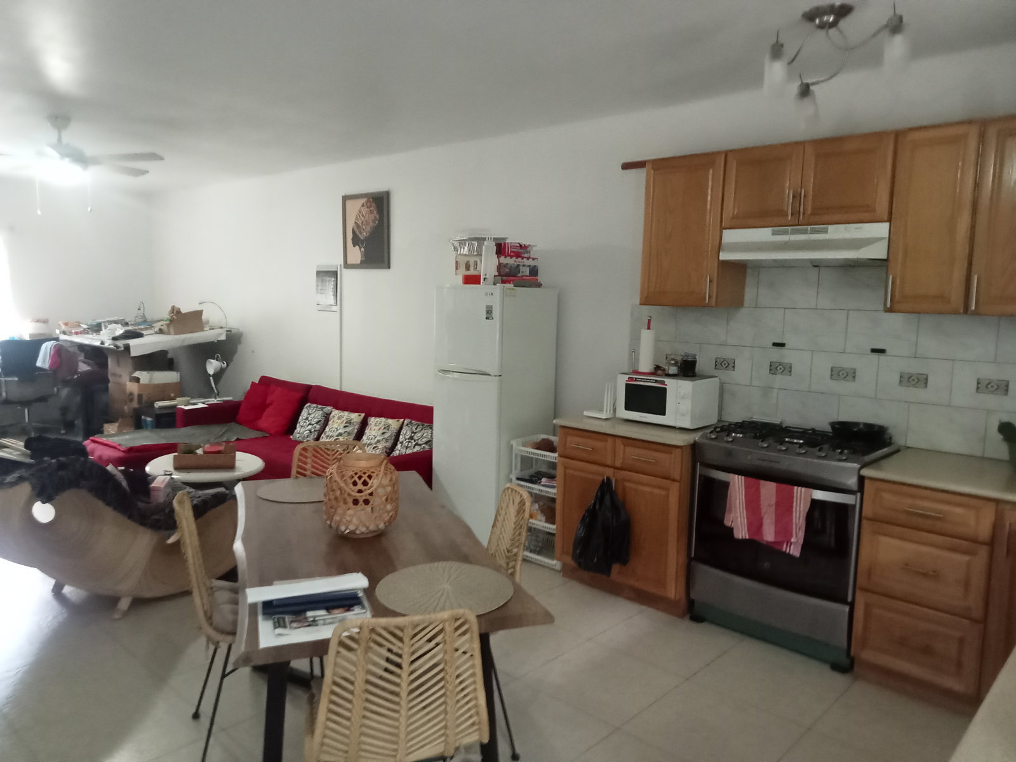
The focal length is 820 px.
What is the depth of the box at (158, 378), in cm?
719.1
